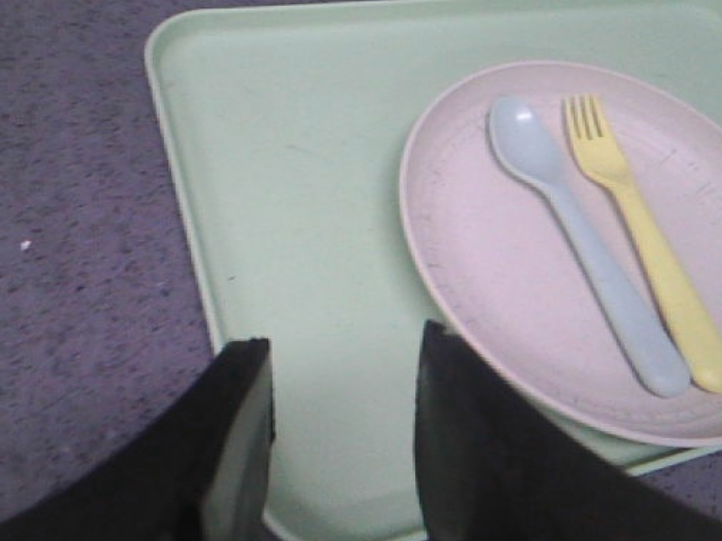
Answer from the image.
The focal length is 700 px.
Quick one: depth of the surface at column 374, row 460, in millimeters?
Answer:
Roughly 270 millimeters.
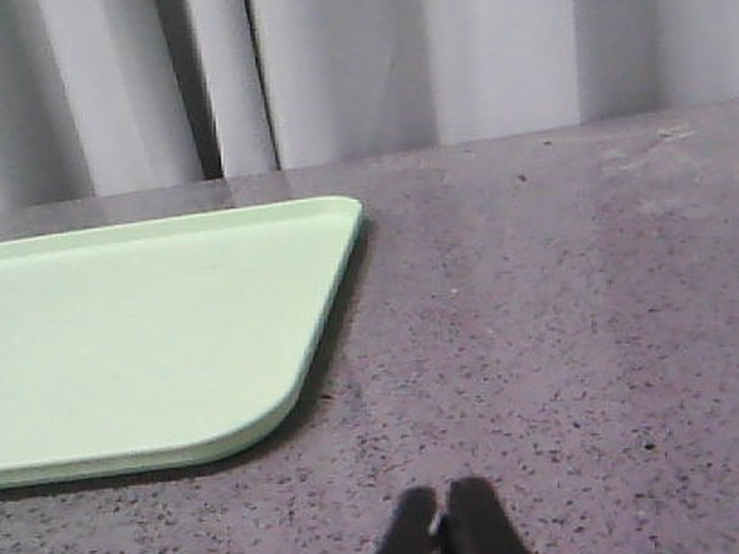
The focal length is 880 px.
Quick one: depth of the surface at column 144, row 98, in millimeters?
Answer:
Roughly 691 millimeters.
